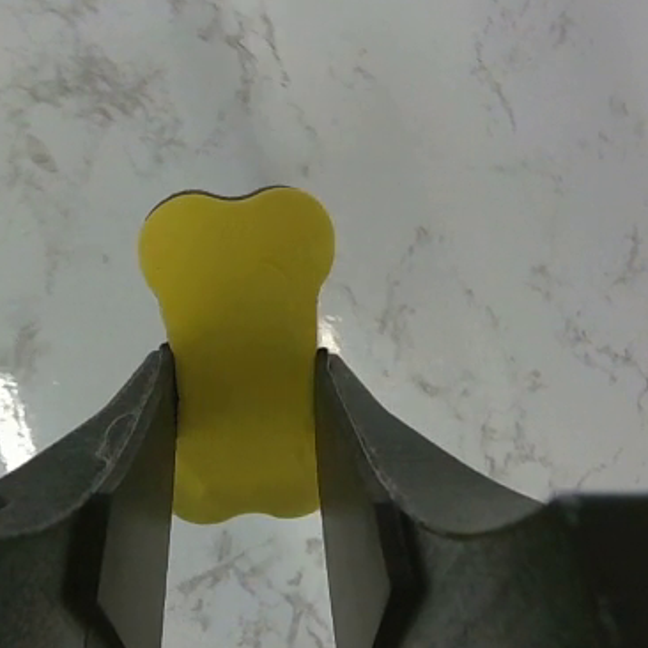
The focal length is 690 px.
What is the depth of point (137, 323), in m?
0.219
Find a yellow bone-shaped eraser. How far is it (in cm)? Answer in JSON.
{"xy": [234, 273], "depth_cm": 13.3}
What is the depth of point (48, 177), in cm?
21.7
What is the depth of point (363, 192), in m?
0.218
